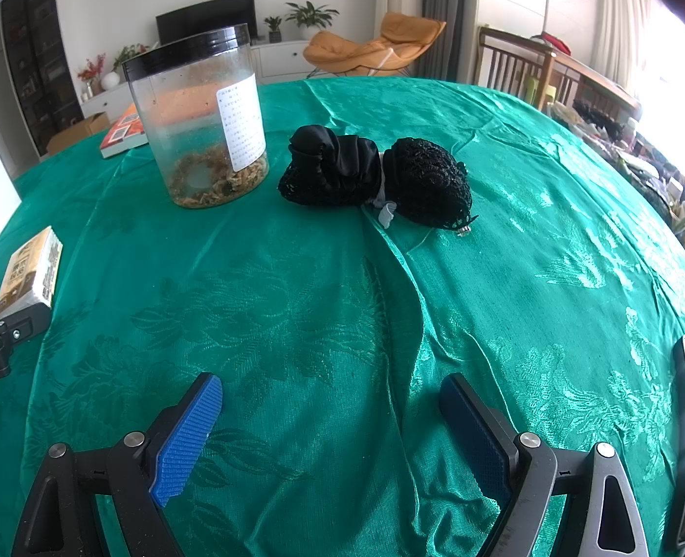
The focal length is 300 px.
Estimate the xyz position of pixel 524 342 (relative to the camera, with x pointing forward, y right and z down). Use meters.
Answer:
(0.126, 0.089, 0.030)

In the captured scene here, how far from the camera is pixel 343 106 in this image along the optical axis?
1.051ft

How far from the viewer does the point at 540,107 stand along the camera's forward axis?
4.292ft

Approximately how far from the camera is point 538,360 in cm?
11.9

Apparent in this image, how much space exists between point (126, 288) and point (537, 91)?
2.102 meters

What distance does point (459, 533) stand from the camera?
7.3 centimetres

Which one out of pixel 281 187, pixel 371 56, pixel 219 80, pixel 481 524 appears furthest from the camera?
pixel 371 56

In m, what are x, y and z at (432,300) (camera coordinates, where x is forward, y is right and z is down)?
(0.141, 0.043, 0.010)

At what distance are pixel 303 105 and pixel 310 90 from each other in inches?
2.88

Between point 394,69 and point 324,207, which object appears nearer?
point 324,207

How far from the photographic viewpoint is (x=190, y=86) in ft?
0.416

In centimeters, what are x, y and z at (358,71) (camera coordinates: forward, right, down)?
(143.4, 10.5, -118.6)

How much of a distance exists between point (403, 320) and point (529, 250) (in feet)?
0.359

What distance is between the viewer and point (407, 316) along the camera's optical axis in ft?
0.424

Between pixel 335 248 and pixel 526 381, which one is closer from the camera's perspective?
pixel 526 381

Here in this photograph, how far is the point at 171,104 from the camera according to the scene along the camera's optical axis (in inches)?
5.13

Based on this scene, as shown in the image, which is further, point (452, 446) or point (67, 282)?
point (67, 282)

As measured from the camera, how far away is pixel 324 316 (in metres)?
0.134

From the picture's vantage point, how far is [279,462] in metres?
0.093

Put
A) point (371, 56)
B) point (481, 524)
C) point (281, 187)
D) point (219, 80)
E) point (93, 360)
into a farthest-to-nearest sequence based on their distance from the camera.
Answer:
point (371, 56) → point (281, 187) → point (219, 80) → point (93, 360) → point (481, 524)

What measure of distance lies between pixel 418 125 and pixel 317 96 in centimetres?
15.0

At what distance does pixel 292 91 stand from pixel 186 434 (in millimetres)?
430

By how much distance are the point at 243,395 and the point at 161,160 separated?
0.524ft
